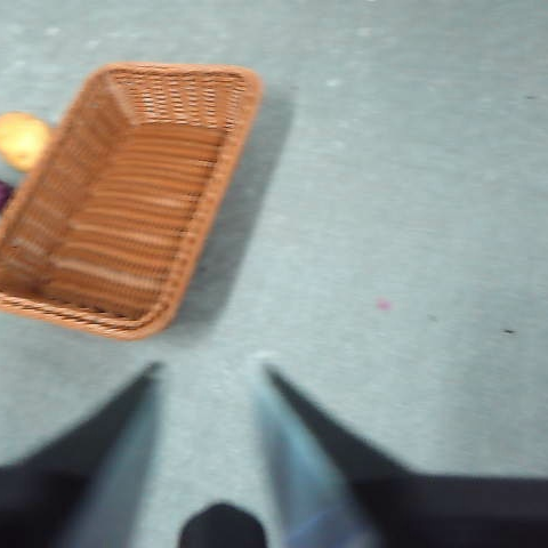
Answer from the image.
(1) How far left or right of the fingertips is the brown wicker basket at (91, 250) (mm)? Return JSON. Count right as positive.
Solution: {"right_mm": -119}
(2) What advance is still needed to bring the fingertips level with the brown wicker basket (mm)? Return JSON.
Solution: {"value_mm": 355}
